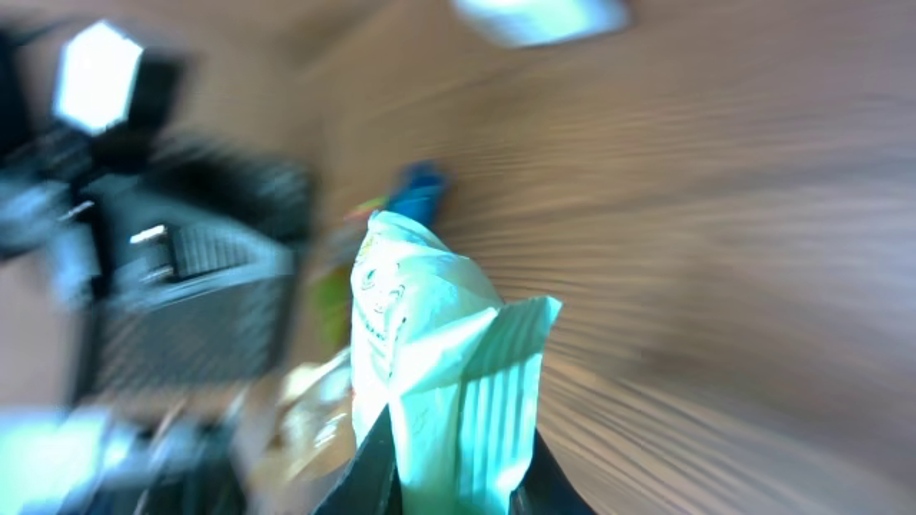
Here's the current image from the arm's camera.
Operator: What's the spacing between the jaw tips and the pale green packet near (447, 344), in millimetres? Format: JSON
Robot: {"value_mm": 29}
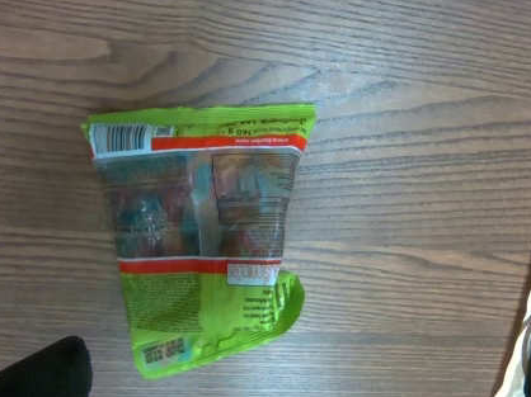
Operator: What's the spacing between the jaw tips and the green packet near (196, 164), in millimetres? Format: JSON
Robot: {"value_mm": 174}
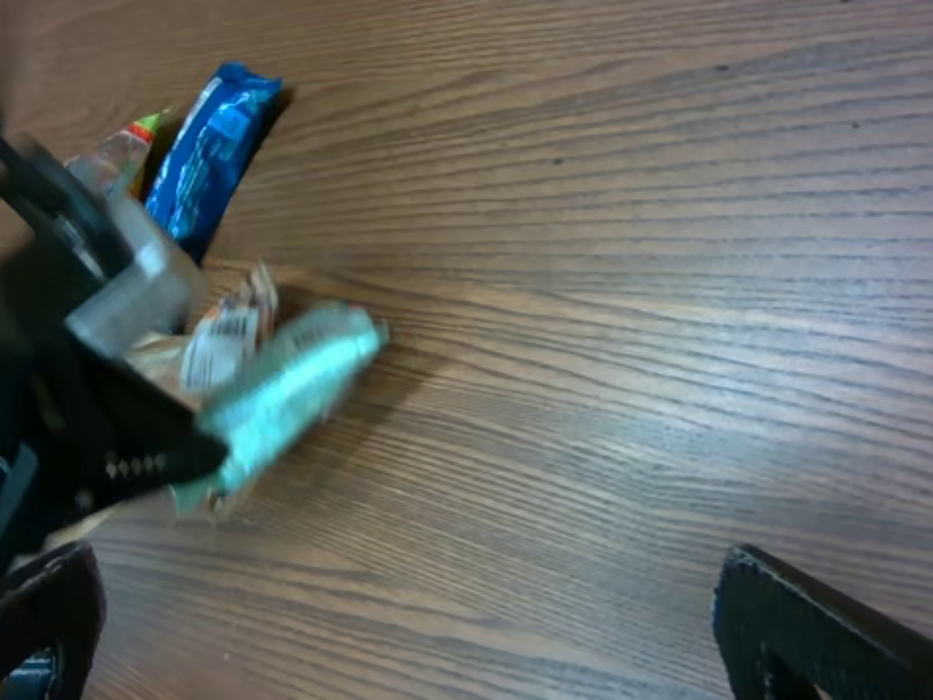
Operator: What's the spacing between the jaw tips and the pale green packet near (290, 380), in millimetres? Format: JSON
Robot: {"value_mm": 197}
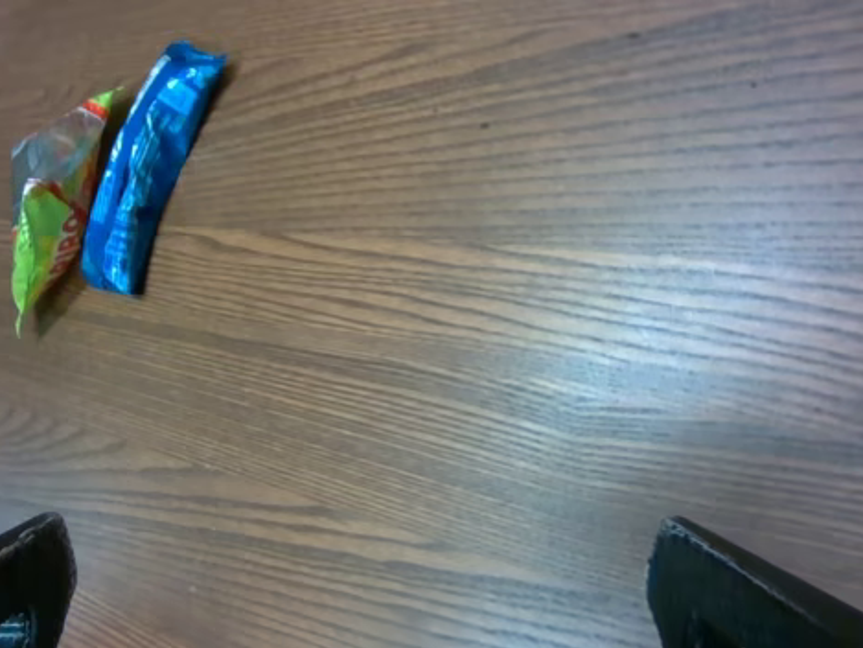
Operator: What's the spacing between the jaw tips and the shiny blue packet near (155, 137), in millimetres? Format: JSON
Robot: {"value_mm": 392}
